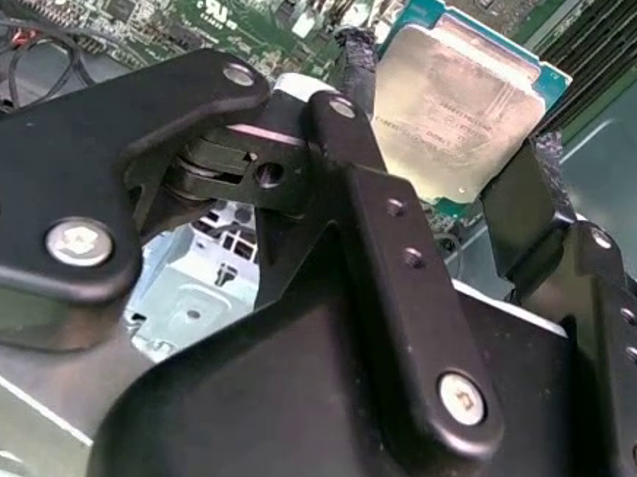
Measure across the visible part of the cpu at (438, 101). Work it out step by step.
Real size ~ 4.2 cm
Edge pixels: (378, 64), (516, 150)
Size in pixels = sqrt((516 - 378)**2 + (150 - 64)**2) = 163 px
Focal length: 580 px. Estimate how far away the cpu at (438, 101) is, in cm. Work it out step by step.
Distance from the camera = focal length * real size / size in pixels = 580 * 4.2 / 163 = 14.9 cm
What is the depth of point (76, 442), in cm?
5.5
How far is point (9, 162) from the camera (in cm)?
6.4
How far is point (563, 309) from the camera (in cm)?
10.2
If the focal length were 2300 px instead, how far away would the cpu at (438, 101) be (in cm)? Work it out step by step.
Distance from the camera = focal length * real size / size in pixels = 2300 * 4.2 / 163 = 59.3 cm
